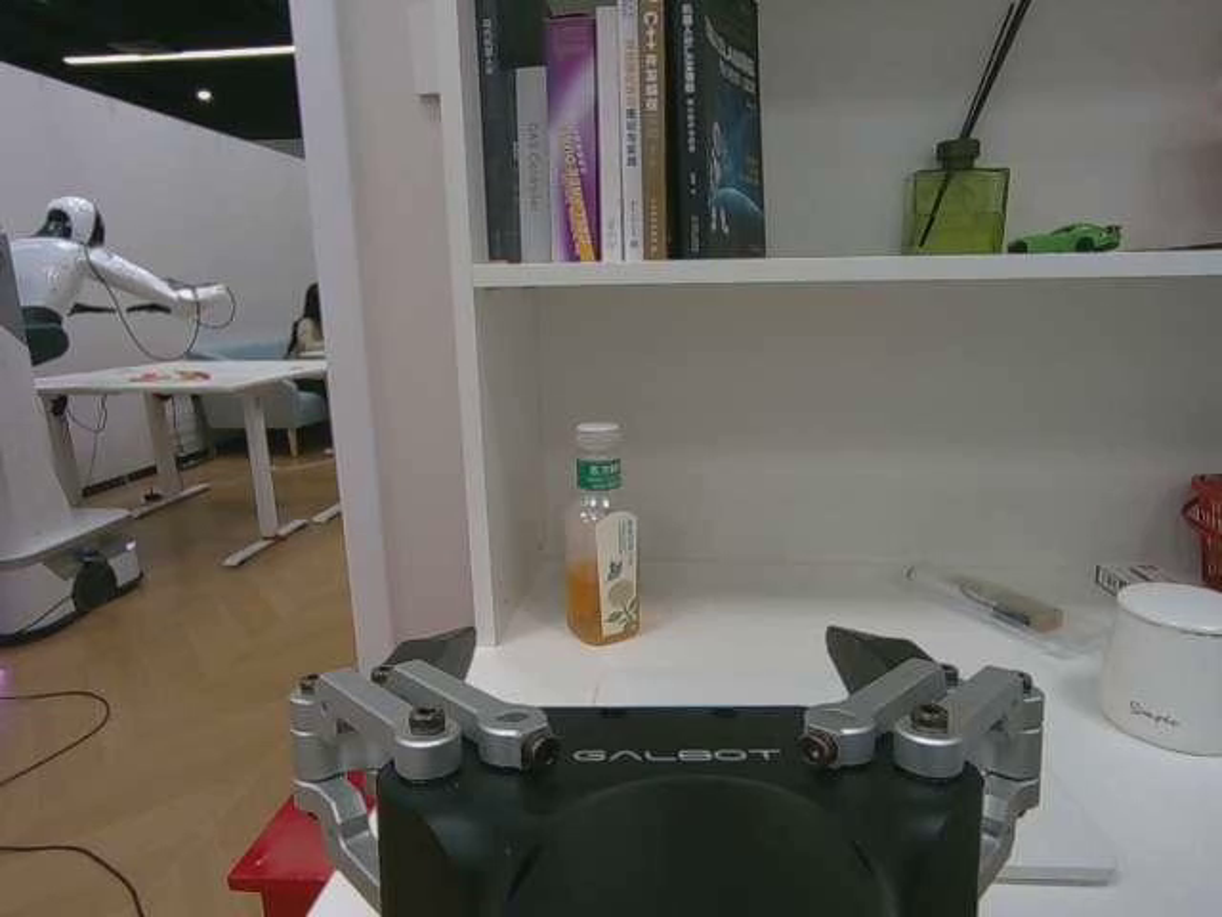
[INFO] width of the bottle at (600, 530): 0.067 metres
